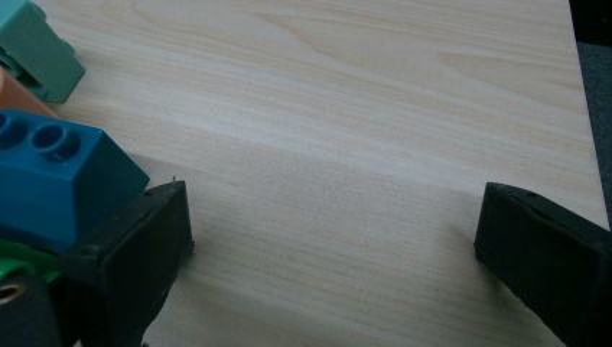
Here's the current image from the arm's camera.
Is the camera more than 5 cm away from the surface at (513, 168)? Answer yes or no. Yes.
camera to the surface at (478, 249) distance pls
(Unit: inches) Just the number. 3.8
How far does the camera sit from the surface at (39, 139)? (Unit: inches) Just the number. 3.1
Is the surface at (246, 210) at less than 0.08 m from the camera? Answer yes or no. No.
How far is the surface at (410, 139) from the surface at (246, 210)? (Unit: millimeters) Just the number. 65
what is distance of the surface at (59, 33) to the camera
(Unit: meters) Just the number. 0.145
